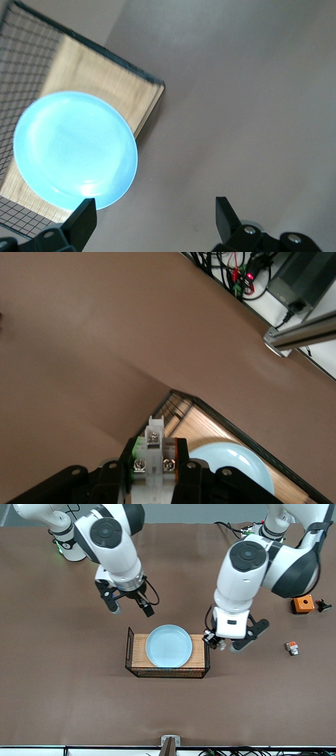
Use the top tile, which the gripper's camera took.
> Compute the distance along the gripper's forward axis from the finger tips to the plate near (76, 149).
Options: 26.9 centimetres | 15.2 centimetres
15.2 centimetres
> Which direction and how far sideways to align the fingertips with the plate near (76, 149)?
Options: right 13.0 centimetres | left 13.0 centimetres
left 13.0 centimetres
